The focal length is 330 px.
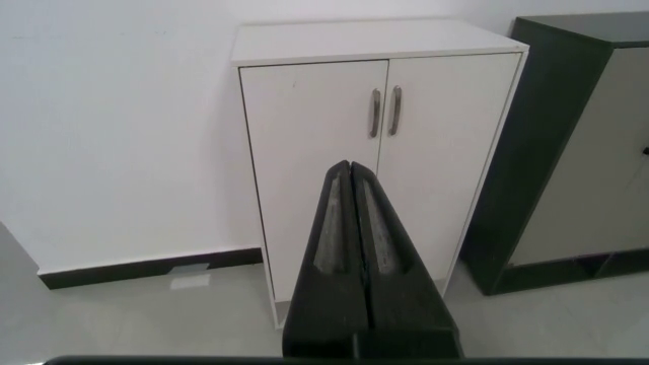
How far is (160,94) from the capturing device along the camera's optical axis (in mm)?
745

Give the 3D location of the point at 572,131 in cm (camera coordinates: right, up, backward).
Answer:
(51.5, 11.2, -67.7)

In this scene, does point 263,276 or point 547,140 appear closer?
point 547,140

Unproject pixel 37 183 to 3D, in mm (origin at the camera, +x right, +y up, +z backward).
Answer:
(-715, 6, -814)

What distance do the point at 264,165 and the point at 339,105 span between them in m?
0.174

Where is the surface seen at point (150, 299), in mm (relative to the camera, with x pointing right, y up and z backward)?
(-529, -349, -1002)

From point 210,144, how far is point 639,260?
1.451 m

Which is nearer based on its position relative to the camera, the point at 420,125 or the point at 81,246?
the point at 420,125

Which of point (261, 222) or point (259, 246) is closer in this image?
point (261, 222)

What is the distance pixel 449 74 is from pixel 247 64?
34.1cm

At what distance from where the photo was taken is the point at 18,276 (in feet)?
3.477

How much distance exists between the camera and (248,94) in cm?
52.9

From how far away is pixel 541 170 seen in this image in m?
0.755

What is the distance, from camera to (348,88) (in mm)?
554

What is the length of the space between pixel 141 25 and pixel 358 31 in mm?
436

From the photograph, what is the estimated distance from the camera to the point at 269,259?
2.486 ft

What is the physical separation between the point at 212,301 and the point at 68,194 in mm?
488

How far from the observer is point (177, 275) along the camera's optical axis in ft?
3.496

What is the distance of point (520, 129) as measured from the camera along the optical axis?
0.792m

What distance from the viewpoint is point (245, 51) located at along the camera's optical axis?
53.8cm

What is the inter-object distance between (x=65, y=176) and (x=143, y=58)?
1.260 ft
